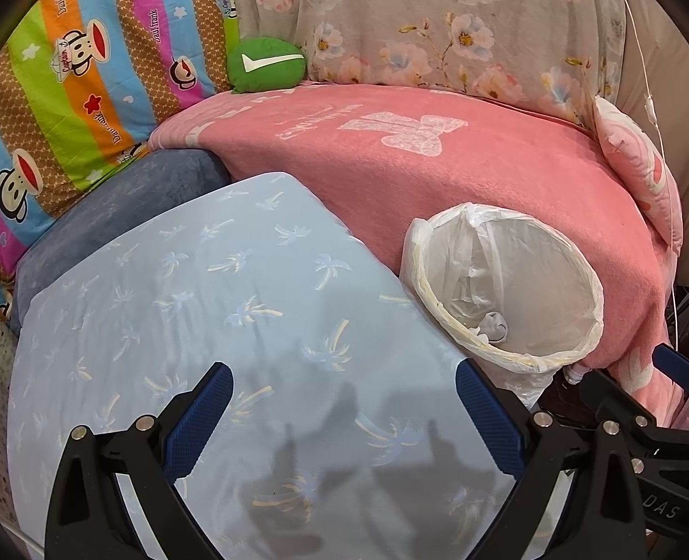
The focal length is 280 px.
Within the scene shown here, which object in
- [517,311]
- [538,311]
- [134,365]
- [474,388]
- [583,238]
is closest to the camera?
[474,388]

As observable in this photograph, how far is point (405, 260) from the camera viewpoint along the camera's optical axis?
0.991 ft

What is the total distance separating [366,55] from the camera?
832 mm

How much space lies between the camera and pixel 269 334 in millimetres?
249

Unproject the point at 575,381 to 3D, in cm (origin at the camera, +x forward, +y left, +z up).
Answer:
(39.1, -46.7, -20.3)

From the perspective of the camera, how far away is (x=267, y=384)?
214 millimetres

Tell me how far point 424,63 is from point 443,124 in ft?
1.63

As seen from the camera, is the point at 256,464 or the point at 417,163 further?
the point at 417,163

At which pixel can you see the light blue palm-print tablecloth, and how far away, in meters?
[202, 281], 0.299 meters

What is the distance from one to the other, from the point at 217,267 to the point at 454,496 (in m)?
0.33

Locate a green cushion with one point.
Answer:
(266, 66)

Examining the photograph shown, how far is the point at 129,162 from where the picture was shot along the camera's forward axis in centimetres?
73.9

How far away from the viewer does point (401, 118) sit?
54.1cm

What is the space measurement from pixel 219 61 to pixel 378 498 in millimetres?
1409

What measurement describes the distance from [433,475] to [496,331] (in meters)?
0.31

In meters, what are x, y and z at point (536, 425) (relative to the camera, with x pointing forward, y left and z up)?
(0.061, -0.058, -0.044)

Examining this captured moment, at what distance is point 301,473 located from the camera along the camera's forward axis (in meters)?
0.16

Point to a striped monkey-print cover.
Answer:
(66, 100)

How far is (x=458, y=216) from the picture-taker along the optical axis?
0.34 meters

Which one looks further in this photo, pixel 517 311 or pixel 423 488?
pixel 517 311
